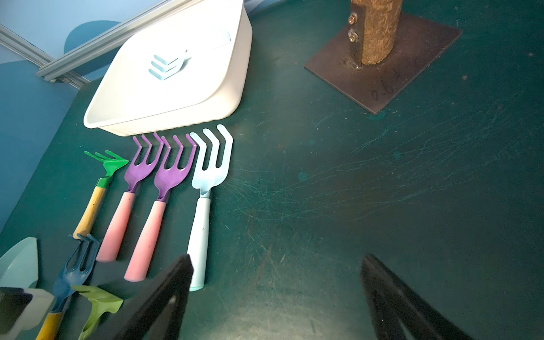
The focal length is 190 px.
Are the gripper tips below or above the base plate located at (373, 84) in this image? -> The gripper tips appear below the base plate located at (373, 84) in the image.
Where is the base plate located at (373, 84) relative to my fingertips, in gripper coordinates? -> You'd move 14 cm right, 6 cm up and 22 cm forward.
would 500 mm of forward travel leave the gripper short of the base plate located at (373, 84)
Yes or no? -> no
